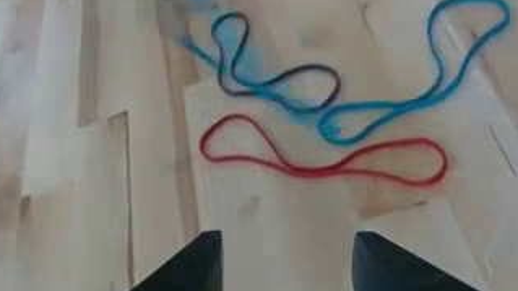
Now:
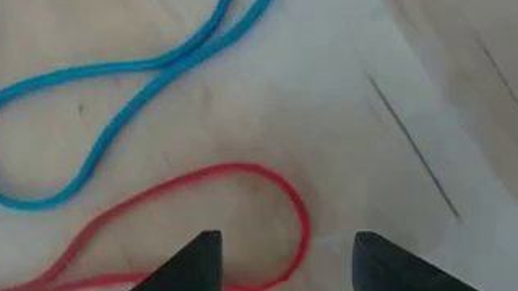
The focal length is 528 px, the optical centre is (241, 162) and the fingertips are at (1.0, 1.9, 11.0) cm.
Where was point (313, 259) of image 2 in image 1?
[445, 179]
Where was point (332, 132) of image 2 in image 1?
[465, 137]
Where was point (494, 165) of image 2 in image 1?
out of view
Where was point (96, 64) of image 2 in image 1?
[375, 102]
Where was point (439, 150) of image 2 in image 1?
[511, 150]
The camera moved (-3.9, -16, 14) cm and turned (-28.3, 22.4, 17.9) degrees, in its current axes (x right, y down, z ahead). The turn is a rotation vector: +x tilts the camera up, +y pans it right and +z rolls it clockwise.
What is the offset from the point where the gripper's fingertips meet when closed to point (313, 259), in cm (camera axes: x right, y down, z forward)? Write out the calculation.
Same point in image 1: (445, 179)
Lens distortion: small
Corrected for the turn = (445, 179) rotated by (28.3, -22.4, -17.9) degrees = (192, -129)
Parallax in y = -129 - 259 = -388 px
Pixels from centre = -129 - 162 = -291 px
Depth = (focal length × move down - pixels from centre × move ahead) / parallax = (528 × (-16) - (-291) × 14) / (-388) = (-8448 - (-4074)) / (-388) = -4374 / (-388) = 11.3 cm
Right of the camera = (x - centre x) × depth / focal length = (313 - 241) × 11.3 / 528 = 1.5 cm
Down from the camera = (y - centre y) × depth / focal length = (259 - 162) × 11.3 / 528 = 2.1 cm
Offset = (right, down, depth) - fingertips = (1.5, 2.1, 11.3) - (1.0, 1.9, 11.0) = (0.5, 0.2, 0.3) cm
Is that point where the fingertips would close? yes
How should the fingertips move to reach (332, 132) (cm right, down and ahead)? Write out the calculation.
Same point in image 1: (465, 137)
Lens distortion: small
Corrected for the turn = (465, 137) rotated by (28.3, -22.4, -17.9) degrees = (201, -185)
Parallax in y = -185 - 132 = -317 px
Pixels from centre = -185 - 162 = -347 px
Depth = (focal length × move down - pixels from centre × move ahead) / parallax = (528 × (-16) - (-347) × 14) / (-317) = (-8448 - (-4858)) / (-317) = -3590 / (-317) = 11.3 cm
Right of the camera = (x - centre x) × depth / focal length = (332 - 241) × 11.3 / 528 = 1.9 cm
Down from the camera = (y - centre y) × depth / focal length = (132 - 162) × 11.3 / 528 = -0.6 cm
Offset = (right, down, depth) - fingertips = (1.9, -0.6, 11.3) - (1.0, 1.9, 11.0) = (0.9, -2.5, 0.3) cm
Is that point where the fingertips would close? no
